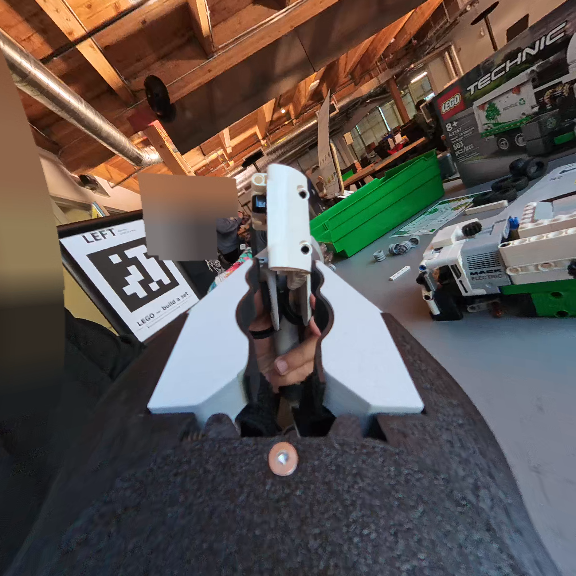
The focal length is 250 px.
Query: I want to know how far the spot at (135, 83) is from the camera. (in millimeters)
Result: 3308 millimeters
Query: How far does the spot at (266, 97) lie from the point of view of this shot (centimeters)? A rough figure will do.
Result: 381 centimeters
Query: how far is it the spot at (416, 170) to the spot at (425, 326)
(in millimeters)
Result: 433 millimeters
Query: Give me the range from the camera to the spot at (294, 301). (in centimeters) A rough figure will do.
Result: 22 centimeters
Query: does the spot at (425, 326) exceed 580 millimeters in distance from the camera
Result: no
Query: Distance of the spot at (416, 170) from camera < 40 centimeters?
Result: no
